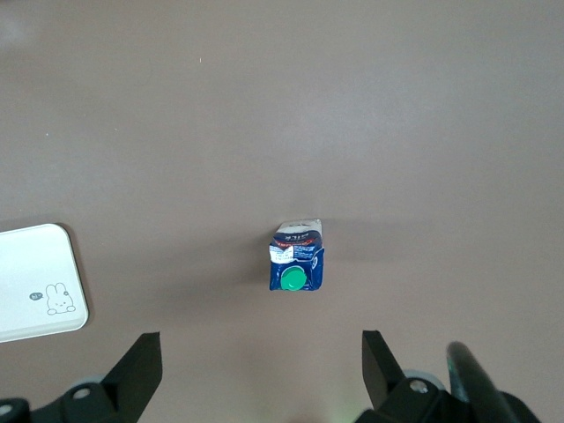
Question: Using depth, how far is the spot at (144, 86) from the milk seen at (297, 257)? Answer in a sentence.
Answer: The distance from the spot at (144, 86) to the milk seen at (297, 257) is 43.5 cm.

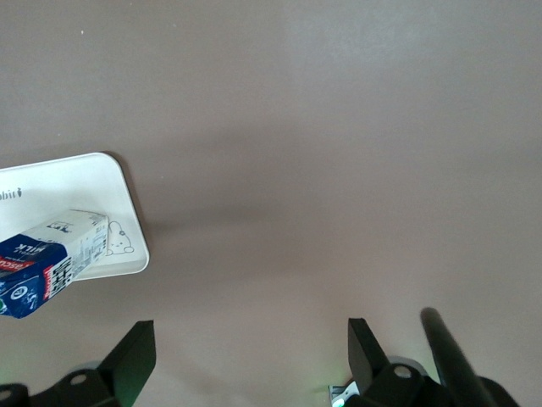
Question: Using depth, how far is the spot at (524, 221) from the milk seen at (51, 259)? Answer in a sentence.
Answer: The distance from the spot at (524, 221) to the milk seen at (51, 259) is 70.5 cm.

